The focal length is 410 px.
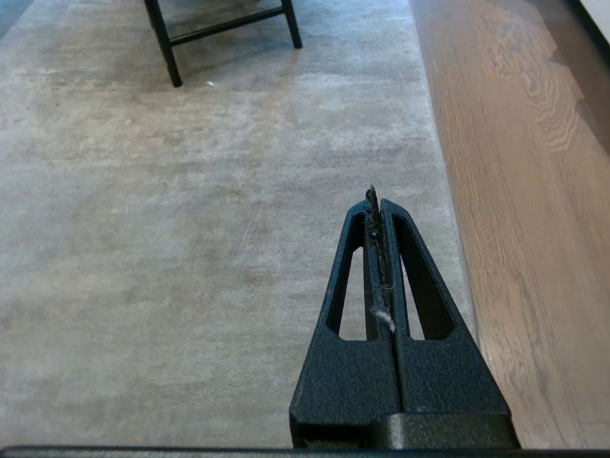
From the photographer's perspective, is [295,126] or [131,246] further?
[295,126]

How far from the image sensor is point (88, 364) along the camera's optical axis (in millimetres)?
823

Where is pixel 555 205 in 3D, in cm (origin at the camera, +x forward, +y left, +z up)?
(88.8, -57.1, 5.3)

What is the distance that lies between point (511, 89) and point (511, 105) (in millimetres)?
75

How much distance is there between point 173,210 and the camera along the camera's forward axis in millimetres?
1014

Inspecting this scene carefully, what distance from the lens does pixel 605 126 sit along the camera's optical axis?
1.009 m

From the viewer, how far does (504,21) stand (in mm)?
1321

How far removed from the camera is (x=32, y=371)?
2.731ft

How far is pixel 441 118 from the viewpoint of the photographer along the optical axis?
3.560ft

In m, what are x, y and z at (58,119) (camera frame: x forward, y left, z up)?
(1.260, 0.712, 0.317)

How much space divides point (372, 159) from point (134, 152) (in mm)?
632

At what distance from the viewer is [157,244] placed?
96.2 centimetres

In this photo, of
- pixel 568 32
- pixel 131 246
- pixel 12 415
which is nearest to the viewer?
pixel 12 415

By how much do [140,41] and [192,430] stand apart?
128.6 centimetres

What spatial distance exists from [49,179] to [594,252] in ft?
4.309

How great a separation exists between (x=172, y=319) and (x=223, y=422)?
0.236 m

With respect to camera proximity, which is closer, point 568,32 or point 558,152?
point 558,152

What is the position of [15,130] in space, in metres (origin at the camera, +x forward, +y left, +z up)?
(1.254, 0.824, 0.282)

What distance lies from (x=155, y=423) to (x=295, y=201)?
1.741 ft

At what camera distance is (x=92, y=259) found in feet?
3.152

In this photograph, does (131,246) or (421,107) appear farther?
(421,107)

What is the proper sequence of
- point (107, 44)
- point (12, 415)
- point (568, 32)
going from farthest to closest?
point (107, 44)
point (568, 32)
point (12, 415)

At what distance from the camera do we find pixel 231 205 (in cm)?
99.9
